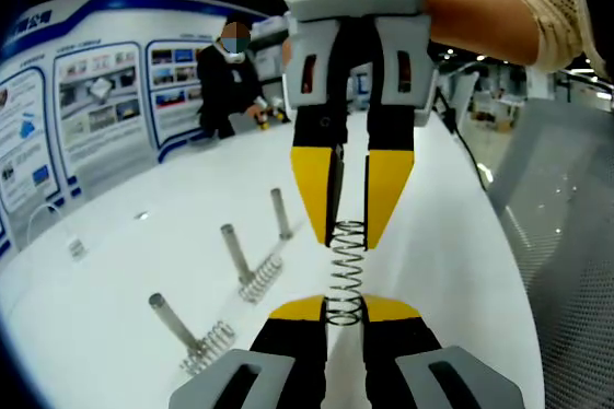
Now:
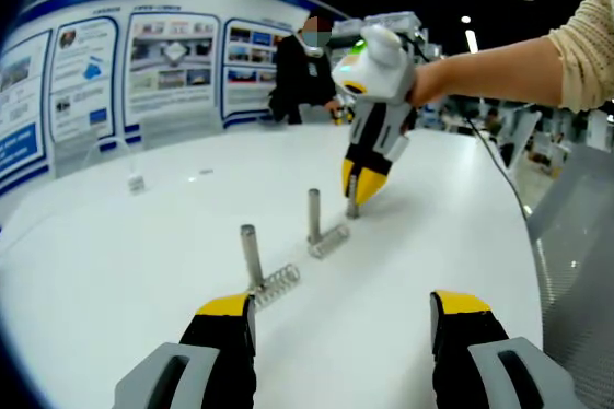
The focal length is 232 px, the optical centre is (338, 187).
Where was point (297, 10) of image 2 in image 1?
[214, 19]
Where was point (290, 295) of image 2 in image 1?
hidden
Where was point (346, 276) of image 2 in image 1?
hidden
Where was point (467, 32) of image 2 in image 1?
hidden
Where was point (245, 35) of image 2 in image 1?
[167, 55]
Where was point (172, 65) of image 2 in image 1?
[100, 103]
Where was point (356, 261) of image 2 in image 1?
[296, 296]
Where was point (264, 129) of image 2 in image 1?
[197, 150]
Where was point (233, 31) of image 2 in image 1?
[154, 53]
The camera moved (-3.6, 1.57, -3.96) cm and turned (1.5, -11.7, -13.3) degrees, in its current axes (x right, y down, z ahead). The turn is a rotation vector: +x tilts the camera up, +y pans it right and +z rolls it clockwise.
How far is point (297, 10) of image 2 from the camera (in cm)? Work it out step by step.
Match in image 1: (214, 19)
Lens distortion: too large to triangulate
Depth ≈ 226.0 cm
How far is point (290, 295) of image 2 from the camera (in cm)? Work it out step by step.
Match in image 1: hidden, so can't triangulate
Depth ≈ 17.2 cm
